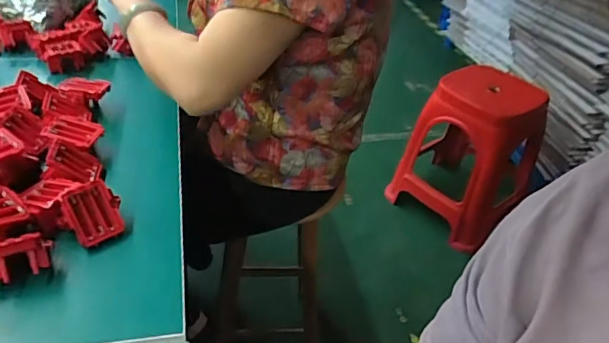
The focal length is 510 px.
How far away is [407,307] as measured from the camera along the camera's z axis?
163.0 centimetres

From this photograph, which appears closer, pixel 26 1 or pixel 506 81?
pixel 26 1

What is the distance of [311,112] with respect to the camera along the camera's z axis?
824mm

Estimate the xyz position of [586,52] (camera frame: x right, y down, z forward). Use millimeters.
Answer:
(883, -373, 1593)

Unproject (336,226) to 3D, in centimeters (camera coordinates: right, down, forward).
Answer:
(11.4, 19.2, 179.7)

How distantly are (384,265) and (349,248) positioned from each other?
0.430 feet

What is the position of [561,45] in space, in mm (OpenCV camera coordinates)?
(824, -404, 1632)

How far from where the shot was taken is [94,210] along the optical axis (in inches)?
22.12

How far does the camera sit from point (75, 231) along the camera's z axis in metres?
0.553

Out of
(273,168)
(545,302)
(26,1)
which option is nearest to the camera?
(545,302)

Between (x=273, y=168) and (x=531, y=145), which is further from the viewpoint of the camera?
(x=531, y=145)

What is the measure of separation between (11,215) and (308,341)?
44.93 inches

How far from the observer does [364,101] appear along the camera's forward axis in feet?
2.820

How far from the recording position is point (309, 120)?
2.720ft

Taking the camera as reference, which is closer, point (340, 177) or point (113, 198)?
point (113, 198)

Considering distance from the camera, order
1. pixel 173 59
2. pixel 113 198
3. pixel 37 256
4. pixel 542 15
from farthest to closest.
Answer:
pixel 542 15 > pixel 173 59 > pixel 113 198 > pixel 37 256

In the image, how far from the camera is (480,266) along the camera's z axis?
286mm

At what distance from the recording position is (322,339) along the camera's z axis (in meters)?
1.536

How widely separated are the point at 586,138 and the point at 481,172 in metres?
0.406

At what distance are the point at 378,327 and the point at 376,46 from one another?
1049 millimetres

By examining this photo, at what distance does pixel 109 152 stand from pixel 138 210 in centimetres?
15.4

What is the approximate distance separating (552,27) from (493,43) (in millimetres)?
1060

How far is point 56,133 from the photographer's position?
26.02 inches
